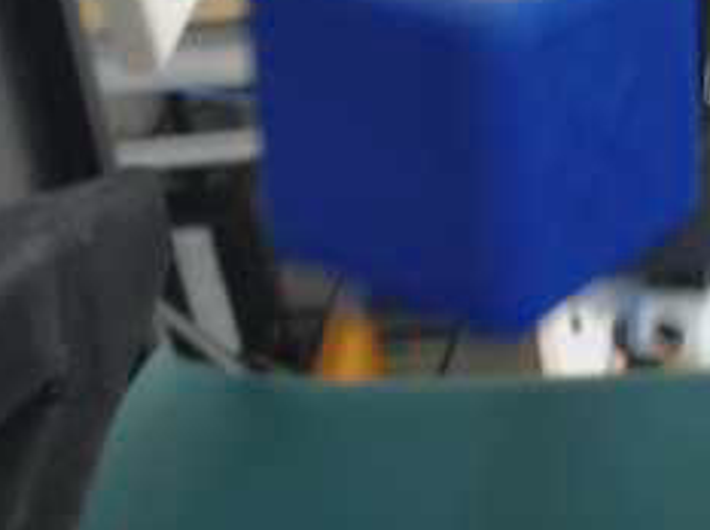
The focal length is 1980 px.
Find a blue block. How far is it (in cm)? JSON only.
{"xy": [479, 108], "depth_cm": 21.3}
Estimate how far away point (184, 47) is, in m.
2.58
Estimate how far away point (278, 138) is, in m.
0.23
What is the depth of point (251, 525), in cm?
81.8
